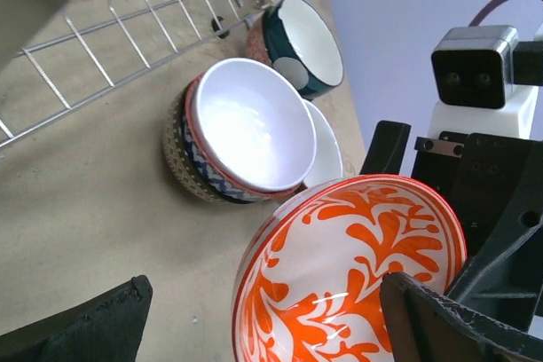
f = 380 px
If you stretched a string from the dish rack at (71, 106) straight to the plain white bowl at (254, 121), how long would it be? No need to be exact.
Answer:
around 0.14 m
Does the plain white bowl at (254, 121) stretch wider than 0.24 m? Yes or no?
Answer:
no
Farther one, the plain white bowl at (254, 121) or the dish rack at (71, 106)?
Answer:
the plain white bowl
